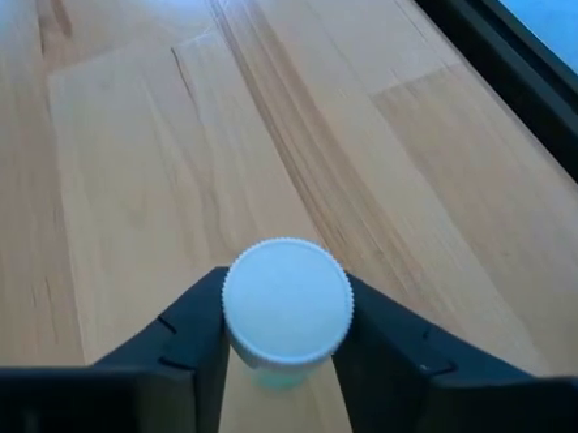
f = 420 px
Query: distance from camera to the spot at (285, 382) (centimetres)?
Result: 14
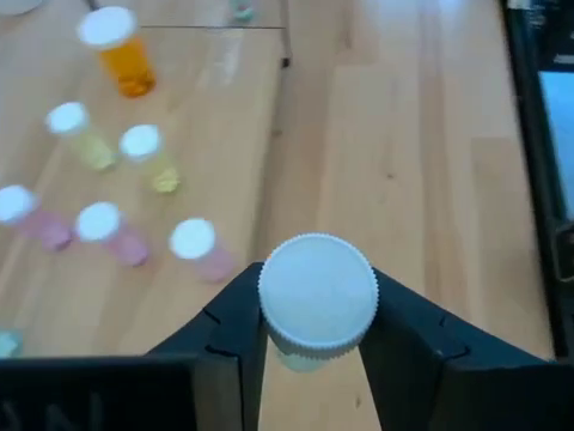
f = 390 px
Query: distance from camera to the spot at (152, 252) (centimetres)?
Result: 30
